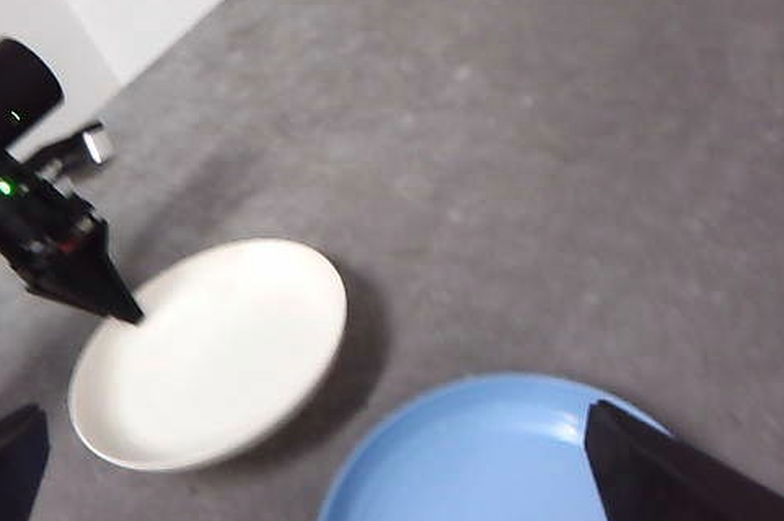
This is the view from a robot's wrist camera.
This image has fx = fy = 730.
What lateral offset separates the blue plate seen at (483, 515) from the gripper's fingertips? (Unit: metres) Digits only. Use signs: + is right.
Answer: +0.087
please estimate depth for the white plate seen at (214, 352)
(Unit: metres) Digits only.
Answer: 0.524
Which way is the white plate seen at (214, 352) from the fingertips, left or right, and how far? (Unit: metres) Digits only. Count right as positive.
Answer: -0.073
Tell me whether the jaws would still fall short of the blue plate seen at (483, 515) once pushed 0.3 m along their axis.
Answer: No.
